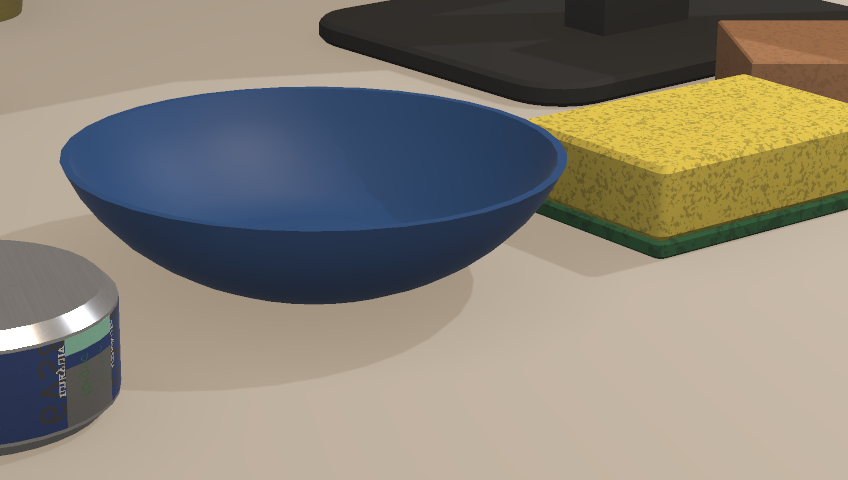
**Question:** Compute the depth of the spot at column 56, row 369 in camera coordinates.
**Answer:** Looks like 593 mm.

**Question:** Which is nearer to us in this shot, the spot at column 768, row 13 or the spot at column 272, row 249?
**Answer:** the spot at column 272, row 249

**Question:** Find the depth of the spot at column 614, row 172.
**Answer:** Around 759 mm.

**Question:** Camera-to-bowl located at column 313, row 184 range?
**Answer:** 790 mm, roughly.

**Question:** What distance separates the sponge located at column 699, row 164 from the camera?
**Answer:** Around 751 mm.

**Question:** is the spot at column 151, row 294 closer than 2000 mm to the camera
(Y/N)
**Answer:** Y.

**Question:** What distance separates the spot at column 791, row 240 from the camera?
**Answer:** It's roughly 773 mm from the lens.

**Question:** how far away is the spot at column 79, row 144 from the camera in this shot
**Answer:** Roughly 738 mm.

